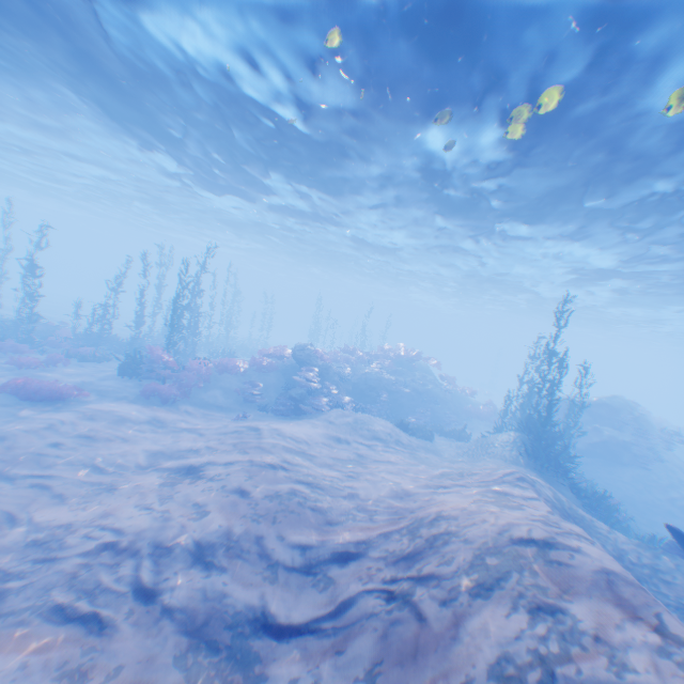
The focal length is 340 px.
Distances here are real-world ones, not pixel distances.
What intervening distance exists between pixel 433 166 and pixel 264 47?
7594 mm

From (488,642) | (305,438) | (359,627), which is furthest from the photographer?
(305,438)

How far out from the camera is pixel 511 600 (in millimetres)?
4148

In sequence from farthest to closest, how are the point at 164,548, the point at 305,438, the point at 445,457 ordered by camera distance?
1. the point at 445,457
2. the point at 305,438
3. the point at 164,548

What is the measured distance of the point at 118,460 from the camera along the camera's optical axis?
391 inches

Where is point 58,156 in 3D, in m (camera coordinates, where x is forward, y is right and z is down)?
(25.27, -20.96, -13.70)

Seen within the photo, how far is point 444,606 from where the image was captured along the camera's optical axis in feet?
14.5

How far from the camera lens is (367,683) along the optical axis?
4102mm

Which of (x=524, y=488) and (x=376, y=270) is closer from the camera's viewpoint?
(x=524, y=488)

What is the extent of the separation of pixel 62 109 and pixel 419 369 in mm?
27017

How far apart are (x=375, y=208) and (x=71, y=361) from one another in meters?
19.1

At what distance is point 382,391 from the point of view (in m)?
21.8

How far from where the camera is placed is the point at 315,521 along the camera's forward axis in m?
7.34

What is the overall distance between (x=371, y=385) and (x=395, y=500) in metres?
13.7

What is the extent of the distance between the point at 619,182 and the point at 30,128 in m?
31.0

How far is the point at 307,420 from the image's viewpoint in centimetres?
1539

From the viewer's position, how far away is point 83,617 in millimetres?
4844

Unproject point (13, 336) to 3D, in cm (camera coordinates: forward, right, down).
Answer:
(1964, -1887, -34)

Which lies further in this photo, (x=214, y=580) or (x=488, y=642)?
(x=214, y=580)

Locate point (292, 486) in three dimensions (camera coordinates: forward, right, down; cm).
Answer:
(842, -122, 357)

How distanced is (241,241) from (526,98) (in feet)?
130

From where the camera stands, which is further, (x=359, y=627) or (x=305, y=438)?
(x=305, y=438)

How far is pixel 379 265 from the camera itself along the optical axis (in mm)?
39250
